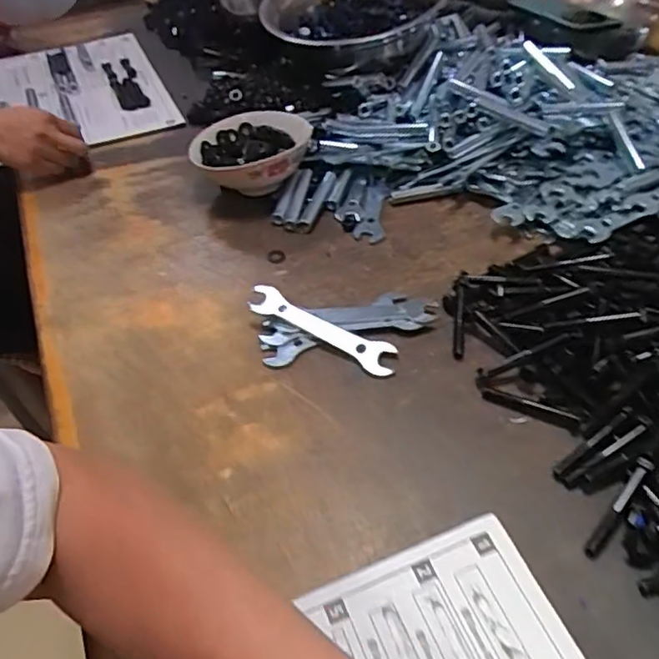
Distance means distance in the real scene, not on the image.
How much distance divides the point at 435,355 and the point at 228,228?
299 millimetres

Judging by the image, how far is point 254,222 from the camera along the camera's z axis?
0.707 m

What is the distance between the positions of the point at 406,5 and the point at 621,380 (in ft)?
2.082

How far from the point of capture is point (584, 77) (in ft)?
2.654

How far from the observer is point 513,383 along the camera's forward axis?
0.522m

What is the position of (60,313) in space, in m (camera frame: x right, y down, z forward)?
(-0.263, -0.016, 0.589)

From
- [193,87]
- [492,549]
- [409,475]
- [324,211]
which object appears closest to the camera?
[492,549]

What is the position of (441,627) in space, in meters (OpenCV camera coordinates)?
(0.067, 0.177, 0.358)

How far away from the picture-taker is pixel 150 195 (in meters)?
0.744

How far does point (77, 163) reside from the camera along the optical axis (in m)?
0.768

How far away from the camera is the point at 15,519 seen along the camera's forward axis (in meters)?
0.270

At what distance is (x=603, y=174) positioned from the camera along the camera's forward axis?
67.7 cm

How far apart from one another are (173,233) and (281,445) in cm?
31.3

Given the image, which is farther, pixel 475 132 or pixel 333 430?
pixel 475 132

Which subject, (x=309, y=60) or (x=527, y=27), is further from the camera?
(x=527, y=27)

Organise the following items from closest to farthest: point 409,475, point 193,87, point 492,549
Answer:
point 492,549 < point 409,475 < point 193,87

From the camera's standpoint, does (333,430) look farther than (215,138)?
No

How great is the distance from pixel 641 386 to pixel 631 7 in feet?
2.713

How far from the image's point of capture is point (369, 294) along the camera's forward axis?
607mm

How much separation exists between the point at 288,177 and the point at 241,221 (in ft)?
0.258

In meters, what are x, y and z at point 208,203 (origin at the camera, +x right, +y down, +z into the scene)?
(-0.145, -0.151, 0.725)

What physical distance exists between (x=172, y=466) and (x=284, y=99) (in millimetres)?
518

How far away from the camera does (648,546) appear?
0.413m
